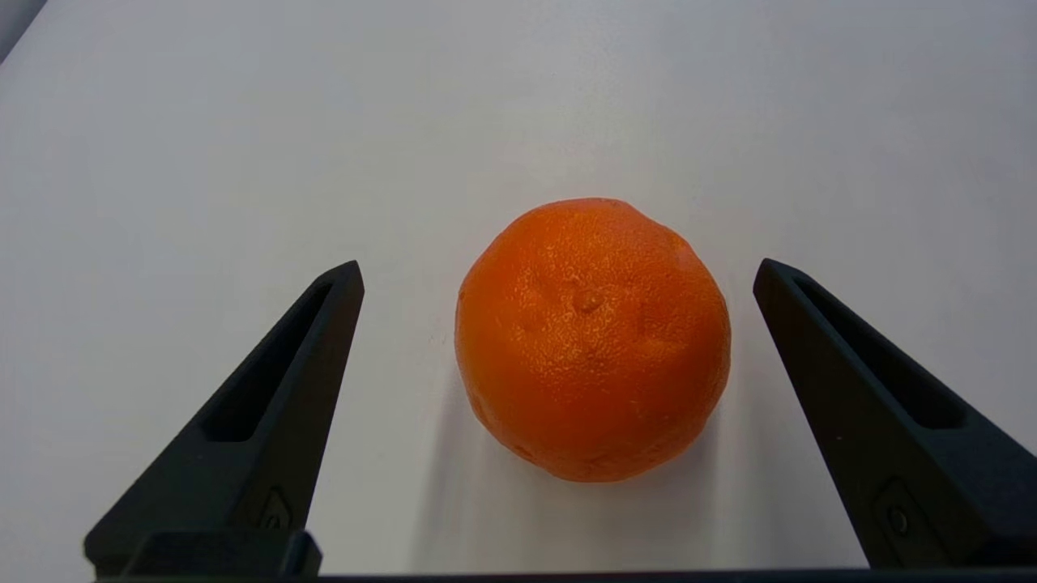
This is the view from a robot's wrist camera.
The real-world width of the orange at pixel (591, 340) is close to 6.8 cm.
